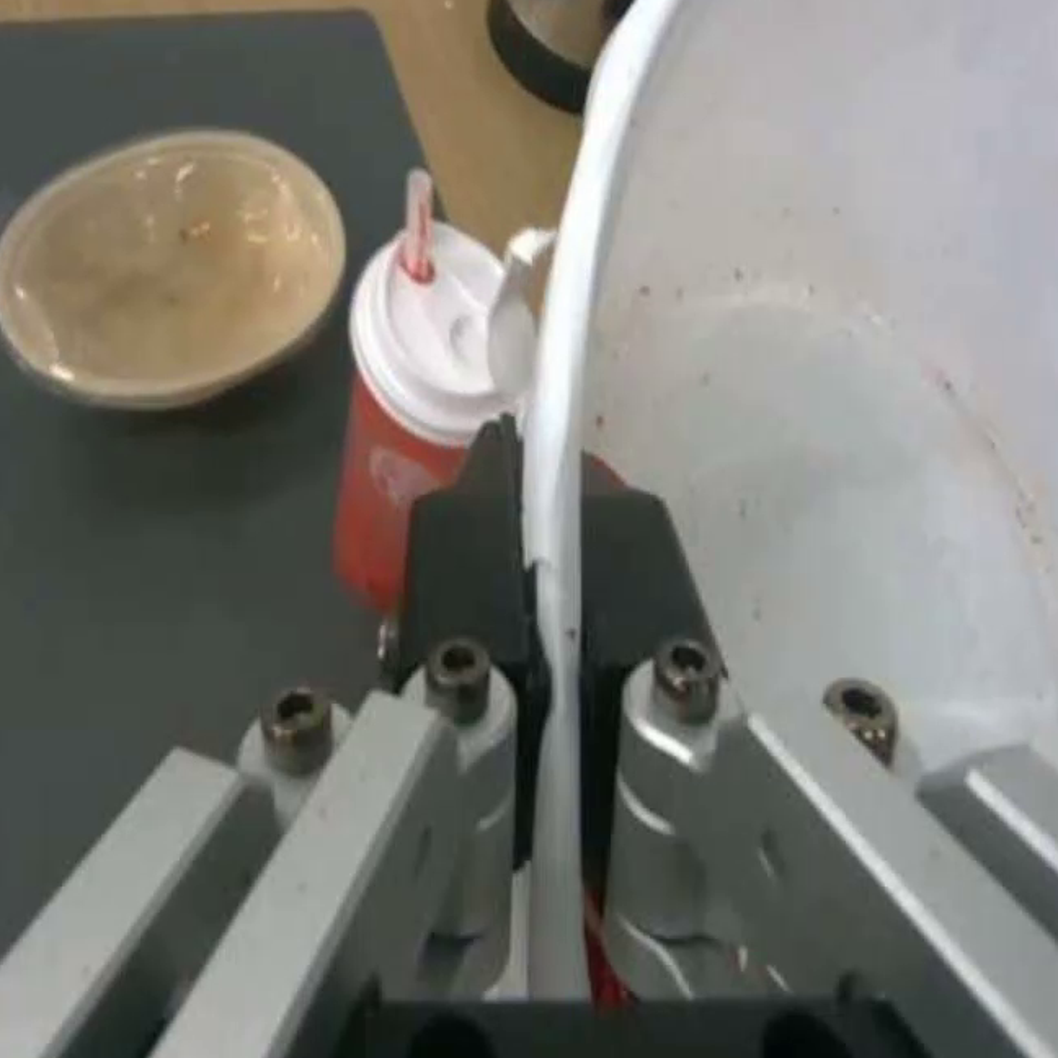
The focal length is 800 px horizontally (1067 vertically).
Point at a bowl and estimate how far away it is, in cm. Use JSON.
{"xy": [173, 263], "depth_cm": 53.5}
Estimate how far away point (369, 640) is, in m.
0.503
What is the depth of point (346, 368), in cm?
57.3
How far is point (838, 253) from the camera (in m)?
0.197
